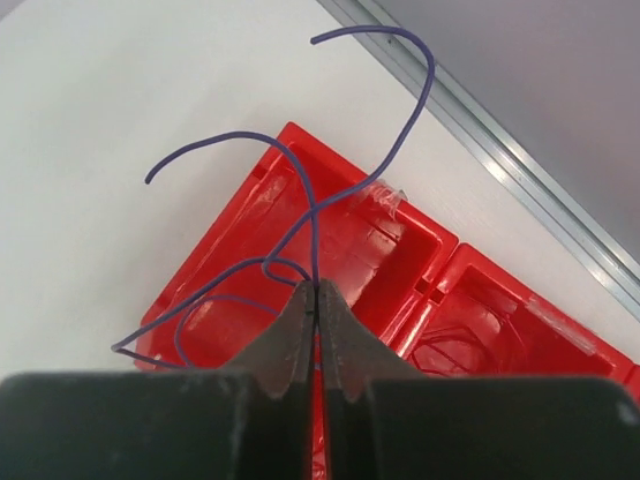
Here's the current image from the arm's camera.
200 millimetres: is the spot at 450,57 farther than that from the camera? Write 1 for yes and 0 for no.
1
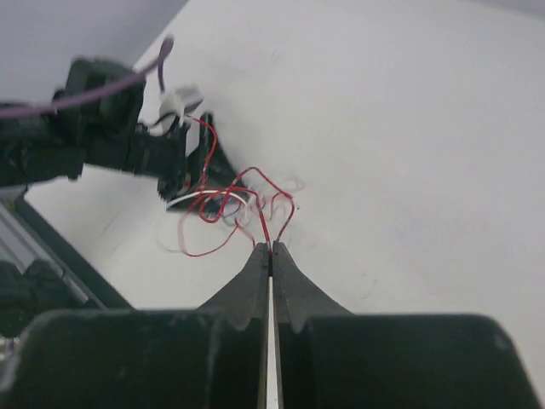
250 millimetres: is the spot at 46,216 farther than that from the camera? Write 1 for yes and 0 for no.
1
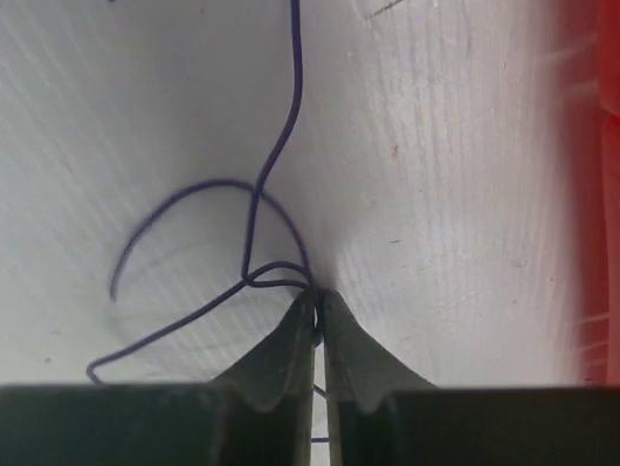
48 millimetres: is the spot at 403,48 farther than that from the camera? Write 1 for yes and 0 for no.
1
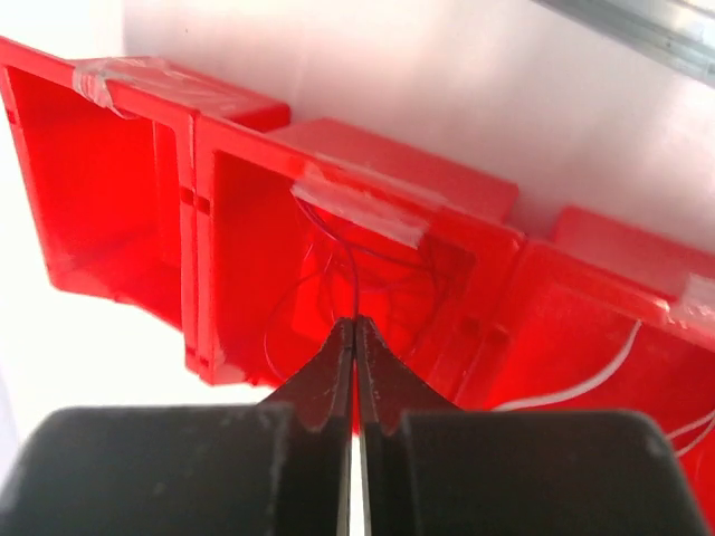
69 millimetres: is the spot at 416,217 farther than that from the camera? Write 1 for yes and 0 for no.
1
